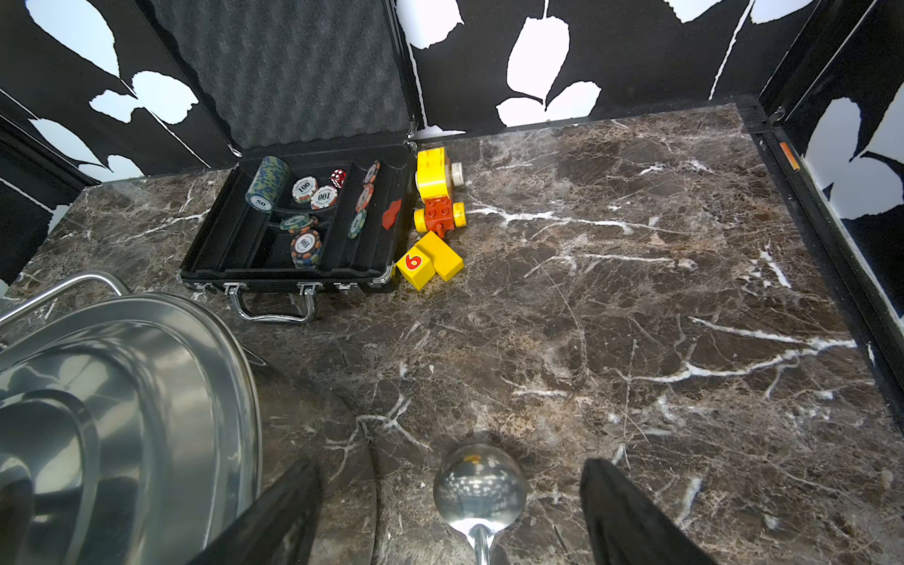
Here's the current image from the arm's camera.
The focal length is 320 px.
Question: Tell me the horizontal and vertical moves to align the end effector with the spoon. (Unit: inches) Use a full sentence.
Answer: The gripper is lined up with the spoon once it moves 1.0 inches to the right and 5.7 inches down.

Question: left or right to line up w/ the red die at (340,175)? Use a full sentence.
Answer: To center on the red die at (340,175), the arm must translate left.

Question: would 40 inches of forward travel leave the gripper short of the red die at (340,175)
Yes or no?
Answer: No.

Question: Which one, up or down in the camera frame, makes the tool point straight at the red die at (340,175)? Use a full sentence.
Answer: From the wrist cam's viewpoint, getting the tool on the red die at (340,175) means going up.

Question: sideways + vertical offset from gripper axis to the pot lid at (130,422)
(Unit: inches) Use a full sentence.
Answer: The in-plane displacement from the gripper axis to the pot lid at (130,422) amounts to 6.0 inches to the left and 1.3 inches down.

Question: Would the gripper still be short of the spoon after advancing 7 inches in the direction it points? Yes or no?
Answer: No.

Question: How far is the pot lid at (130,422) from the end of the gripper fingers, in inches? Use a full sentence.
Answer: The pot lid at (130,422) is located 6.4 inches from the end effector's fingertips.

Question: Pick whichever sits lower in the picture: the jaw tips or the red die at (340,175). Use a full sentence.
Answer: In the picture, the jaw tips appear lower than the red die at (340,175).

